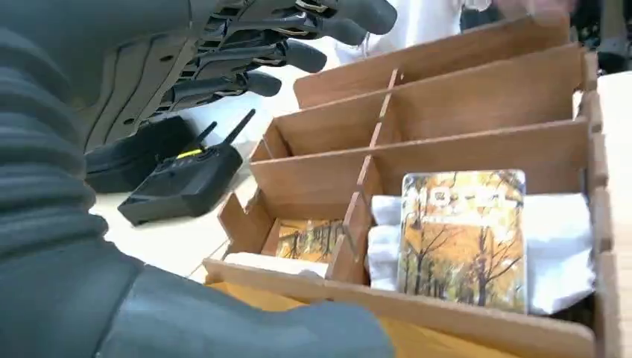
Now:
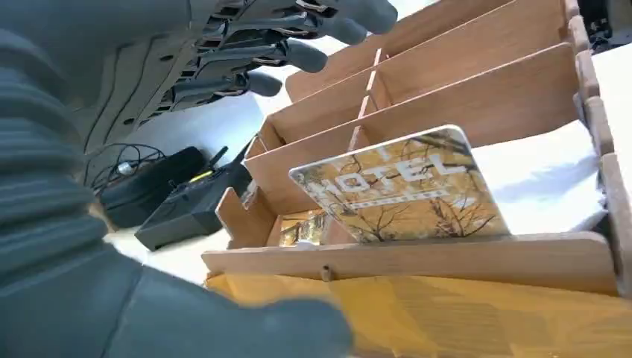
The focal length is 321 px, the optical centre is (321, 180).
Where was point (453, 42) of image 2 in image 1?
[471, 81]
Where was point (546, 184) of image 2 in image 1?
[544, 251]
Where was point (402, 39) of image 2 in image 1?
[421, 62]
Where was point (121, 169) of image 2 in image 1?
hidden
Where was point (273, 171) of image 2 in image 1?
[277, 180]
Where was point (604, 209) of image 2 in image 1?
[591, 288]
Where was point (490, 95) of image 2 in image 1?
[502, 151]
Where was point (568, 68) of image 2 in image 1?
[581, 140]
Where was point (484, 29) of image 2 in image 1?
[502, 75]
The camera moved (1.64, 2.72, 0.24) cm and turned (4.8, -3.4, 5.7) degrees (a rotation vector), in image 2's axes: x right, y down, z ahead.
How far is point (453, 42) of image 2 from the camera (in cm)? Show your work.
Match in image 1: (471, 81)
Lens distortion: small
Without the rotation = (471, 81) rotated by (-4.8, 3.4, -5.7) degrees = (481, 92)
Disparity in y = 92 − 42 = 50 px
Pixels from centre = 92 − 180 = -88 px
Depth = (focal length × move down − pixels from centre × move ahead) / disparity = (321 × 2.72 − (-88) × 0.24) / 50 = (873.12 − (-21.12)) / 50 = 894.24 / 50 = 17.9 cm
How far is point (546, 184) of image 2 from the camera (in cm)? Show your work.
Match in image 1: (544, 251)
Lens distortion: small
Without the rotation = (544, 251) rotated by (-4.8, 3.4, -5.7) degrees = (586, 259)
Disparity in y = 259 − 184 = 75 px
Pixels from centre = 259 − 180 = 79 px
Depth = (focal length × move down − pixels from centre × move ahead) / disparity = (321 × 2.72 − 79 × 0.24) / 75 = (873.12 − 18.96) / 75 = 854.16 / 75 = 11.4 cm
